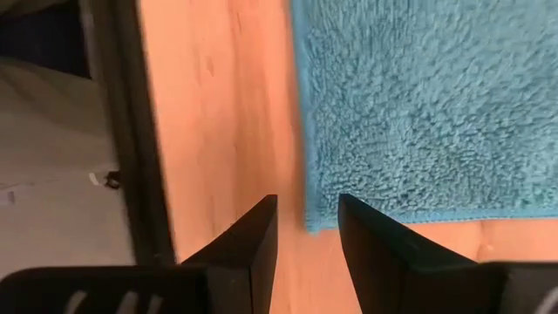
Q: How much up-down offset separates the teal blue towel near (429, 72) from the TCP's approach line in the tool frame? (Unit: centimetres)
A: Up: 4.8 cm.
Q: Horizontally speaking, is the teal blue towel right of the tool tip? True or false?
A: True.
Q: What's the approach-axis offset to the teal blue towel from the fingertips? (Unit: centimetres)
A: Roughly 2.3 cm.
